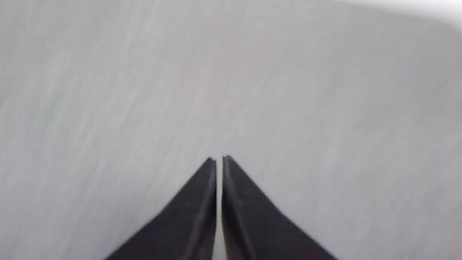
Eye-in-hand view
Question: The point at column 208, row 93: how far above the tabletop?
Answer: ~0.0 cm

